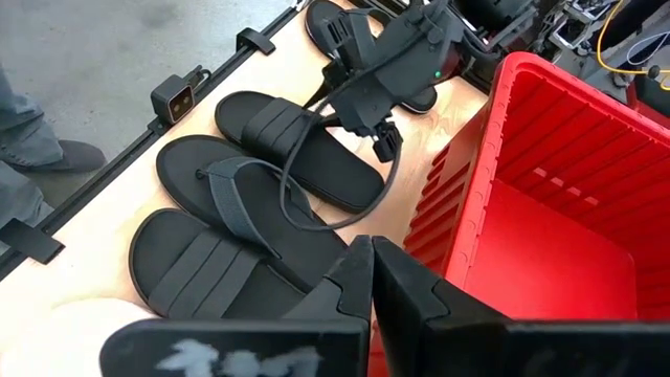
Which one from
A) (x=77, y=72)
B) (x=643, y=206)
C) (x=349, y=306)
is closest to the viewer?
(x=349, y=306)

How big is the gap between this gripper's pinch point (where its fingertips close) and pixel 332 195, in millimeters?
353

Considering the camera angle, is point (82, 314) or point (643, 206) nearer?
point (82, 314)

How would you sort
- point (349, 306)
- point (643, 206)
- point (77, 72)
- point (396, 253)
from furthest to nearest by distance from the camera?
point (77, 72) > point (643, 206) > point (396, 253) > point (349, 306)

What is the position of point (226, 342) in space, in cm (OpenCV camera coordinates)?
(-1.1, 1.6, 3.5)

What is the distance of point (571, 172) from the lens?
51.5 cm

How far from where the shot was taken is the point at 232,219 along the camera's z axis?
1.244 feet

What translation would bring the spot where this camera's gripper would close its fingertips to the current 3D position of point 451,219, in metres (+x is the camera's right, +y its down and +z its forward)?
(0.113, 0.012, 0.253)

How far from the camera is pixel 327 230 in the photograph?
0.446 meters

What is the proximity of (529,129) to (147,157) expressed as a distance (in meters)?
0.525

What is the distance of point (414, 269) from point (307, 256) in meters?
0.354

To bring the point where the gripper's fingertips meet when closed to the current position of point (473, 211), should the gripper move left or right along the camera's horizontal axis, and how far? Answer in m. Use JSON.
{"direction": "right", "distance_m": 0.110}

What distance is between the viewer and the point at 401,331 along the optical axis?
7.2 cm

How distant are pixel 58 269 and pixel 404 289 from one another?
0.424 metres

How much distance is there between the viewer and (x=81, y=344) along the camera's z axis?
1.095 feet

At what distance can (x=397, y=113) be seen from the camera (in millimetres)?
599

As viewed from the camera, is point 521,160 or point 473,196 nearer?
point 473,196

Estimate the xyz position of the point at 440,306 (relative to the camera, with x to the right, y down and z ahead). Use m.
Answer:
(0.019, 0.021, 0.062)

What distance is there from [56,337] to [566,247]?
704mm

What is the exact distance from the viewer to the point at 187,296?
0.328m

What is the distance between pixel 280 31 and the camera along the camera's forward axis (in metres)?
0.586

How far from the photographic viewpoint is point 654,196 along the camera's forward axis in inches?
19.26

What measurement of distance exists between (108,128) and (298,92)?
1024 mm

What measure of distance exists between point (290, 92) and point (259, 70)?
61 mm

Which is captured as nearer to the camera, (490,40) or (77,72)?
(490,40)

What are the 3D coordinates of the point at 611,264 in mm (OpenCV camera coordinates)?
(471, 126, 574)

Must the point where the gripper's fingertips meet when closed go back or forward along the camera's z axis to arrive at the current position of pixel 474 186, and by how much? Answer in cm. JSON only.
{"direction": "forward", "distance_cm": 19.9}
